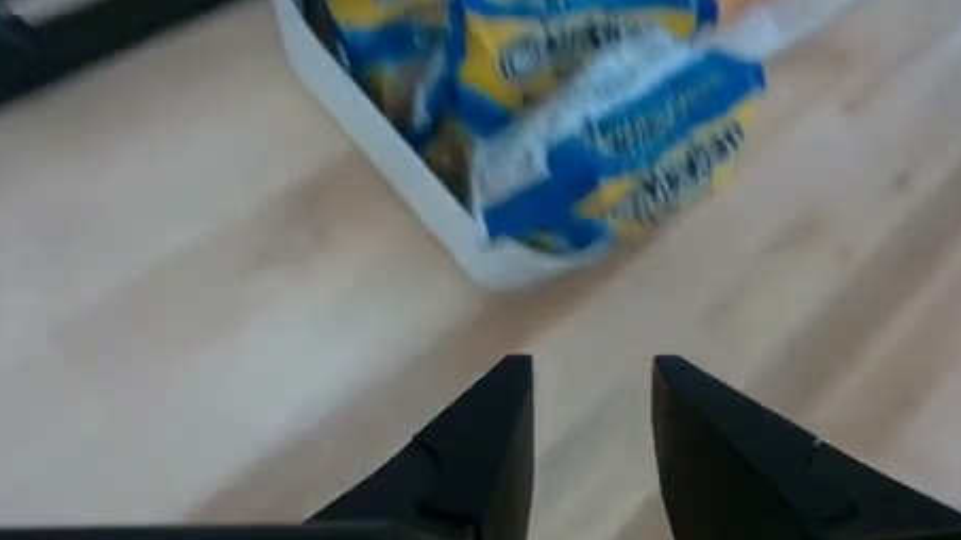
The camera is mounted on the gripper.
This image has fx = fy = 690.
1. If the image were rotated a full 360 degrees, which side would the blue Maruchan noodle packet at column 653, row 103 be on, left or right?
Right
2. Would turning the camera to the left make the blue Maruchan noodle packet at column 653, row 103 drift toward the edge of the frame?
Yes
